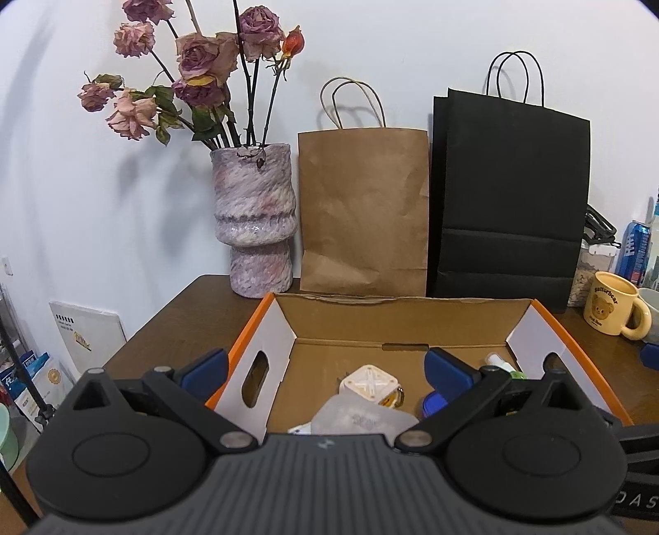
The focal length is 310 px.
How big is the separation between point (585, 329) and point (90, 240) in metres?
1.118

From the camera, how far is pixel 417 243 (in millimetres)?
463

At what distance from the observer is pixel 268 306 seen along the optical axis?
1.106 ft

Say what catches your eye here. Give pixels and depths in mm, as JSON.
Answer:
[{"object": "cream cube", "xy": [369, 382], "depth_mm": 269}, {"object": "black paper bag", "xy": [509, 202], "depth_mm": 382}, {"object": "brown paper bag", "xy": [363, 210], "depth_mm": 465}, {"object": "frosted white pouch", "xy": [363, 418], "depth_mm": 173}]

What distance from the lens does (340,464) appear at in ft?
0.171

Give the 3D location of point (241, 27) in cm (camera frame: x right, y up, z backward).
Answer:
(-10.0, 28.9, -26.2)

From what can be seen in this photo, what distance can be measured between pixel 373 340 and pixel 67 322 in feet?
3.494

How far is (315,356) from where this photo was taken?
35.6 centimetres

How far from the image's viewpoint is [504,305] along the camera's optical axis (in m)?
0.332

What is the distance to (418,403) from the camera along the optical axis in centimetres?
28.2

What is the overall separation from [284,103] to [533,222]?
1.485ft

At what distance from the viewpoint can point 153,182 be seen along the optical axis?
56.6cm

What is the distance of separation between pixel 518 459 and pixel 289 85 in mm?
565

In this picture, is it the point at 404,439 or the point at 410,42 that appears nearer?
the point at 404,439

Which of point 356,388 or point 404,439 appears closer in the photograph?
point 404,439

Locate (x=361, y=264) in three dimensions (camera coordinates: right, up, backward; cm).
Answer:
(5.4, 1.7, -48.9)

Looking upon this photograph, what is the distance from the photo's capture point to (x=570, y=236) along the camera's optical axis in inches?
14.75

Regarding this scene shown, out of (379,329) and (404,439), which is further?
(379,329)
